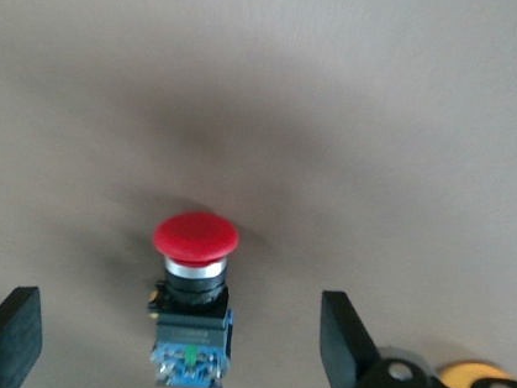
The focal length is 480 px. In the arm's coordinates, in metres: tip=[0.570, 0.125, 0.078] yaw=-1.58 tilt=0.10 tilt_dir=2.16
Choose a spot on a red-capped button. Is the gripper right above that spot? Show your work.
Red-capped button: at (195, 299)
Where the gripper would land: (199, 247)
Offset right in the picture ≈ -0.003 m
Offset up in the picture ≈ -0.026 m
Picture right, in the arm's axes = (cos(yaw), sin(yaw)) = (cos(-1.58), sin(-1.58)) = (-0.009, -1.000)
Picture up, in the arm's axes = (-sin(yaw), cos(yaw)) = (1.000, -0.009)
Move = offset right × picture right + offset up × picture up = -0.003 × (-0.009, -1.000) + (-0.026) × (1.000, -0.009) = (-0.026, 0.003) m
Target = tip + move = (0.570, 0.125) + (-0.026, 0.003) = (0.544, 0.128) m
Length of the move = √((-0.026)² + 0.003²) = 0.026 m
Lined up (within 0.02 m)? 0.026 ≥ 0.02, so no
